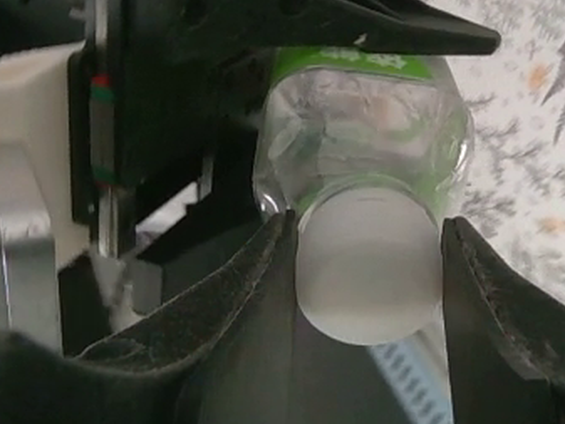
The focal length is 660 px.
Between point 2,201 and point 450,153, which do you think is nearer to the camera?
point 2,201

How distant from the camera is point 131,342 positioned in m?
0.081

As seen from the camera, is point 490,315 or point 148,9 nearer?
point 490,315

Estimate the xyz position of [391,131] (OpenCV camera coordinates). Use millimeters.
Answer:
(30, -22, 177)

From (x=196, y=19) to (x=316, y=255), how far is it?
7.5 centimetres

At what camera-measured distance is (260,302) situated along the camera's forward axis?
3.81 inches

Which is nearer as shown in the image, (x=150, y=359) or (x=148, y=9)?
(x=150, y=359)

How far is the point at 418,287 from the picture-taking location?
0.471 ft

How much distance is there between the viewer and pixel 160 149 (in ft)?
0.658

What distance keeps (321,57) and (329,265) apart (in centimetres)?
7.4

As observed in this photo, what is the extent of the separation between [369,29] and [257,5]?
3.5 cm

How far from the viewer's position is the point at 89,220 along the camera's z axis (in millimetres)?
204

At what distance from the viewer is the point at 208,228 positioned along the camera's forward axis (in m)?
0.222

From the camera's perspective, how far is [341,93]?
18.2 cm

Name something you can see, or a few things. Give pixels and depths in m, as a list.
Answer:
- white cap [369,287]: 0.143 m

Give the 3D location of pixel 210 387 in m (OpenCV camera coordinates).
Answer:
(-0.007, 0.017, 0.070)

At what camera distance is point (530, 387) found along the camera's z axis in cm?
6.1

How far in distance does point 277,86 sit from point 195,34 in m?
0.028
